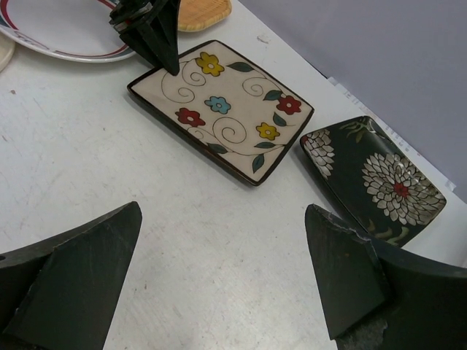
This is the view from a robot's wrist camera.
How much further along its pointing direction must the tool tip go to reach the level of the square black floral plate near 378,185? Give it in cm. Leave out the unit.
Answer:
18.5
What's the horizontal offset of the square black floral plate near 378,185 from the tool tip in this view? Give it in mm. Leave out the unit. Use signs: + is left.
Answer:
-225
